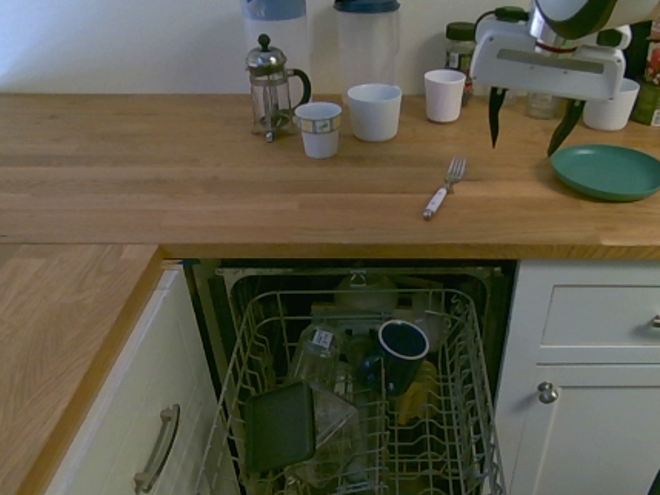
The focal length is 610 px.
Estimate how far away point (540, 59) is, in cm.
79.8
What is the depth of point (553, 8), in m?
0.620
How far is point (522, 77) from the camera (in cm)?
81.7
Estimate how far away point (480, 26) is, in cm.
79.1
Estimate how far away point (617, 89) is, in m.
0.809
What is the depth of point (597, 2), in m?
0.591
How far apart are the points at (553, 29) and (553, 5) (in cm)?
3.0
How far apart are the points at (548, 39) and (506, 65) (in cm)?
6.8
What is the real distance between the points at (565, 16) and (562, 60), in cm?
18.9
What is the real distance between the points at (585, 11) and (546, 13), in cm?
4.3
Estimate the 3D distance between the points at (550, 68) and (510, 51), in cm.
5.8
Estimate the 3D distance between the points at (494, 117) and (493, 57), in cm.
9.1
